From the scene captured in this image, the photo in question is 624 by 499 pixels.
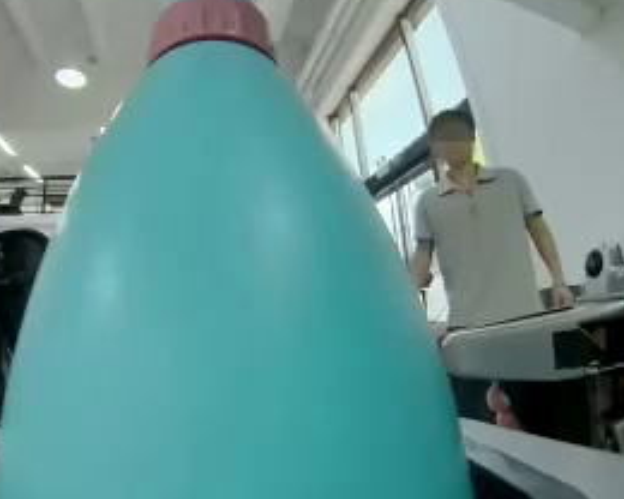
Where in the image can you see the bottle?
[236,454]

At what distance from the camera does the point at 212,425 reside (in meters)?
0.05

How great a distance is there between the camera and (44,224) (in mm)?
5181

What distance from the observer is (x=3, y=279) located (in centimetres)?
86.5

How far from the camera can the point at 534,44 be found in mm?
2392

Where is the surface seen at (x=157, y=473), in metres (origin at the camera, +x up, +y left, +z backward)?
(-0.033, 0.021, -0.044)

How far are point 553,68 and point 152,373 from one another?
312.5 cm

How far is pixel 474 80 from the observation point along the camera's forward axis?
119.17 inches

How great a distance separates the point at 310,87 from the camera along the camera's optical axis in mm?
6148

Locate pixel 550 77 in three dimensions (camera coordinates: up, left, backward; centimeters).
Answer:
(119.7, -174.6, -231.9)

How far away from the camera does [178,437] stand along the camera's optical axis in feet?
0.15

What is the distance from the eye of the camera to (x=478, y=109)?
9.927 ft

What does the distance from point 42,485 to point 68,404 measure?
15 millimetres

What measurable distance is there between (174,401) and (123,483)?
1.5cm
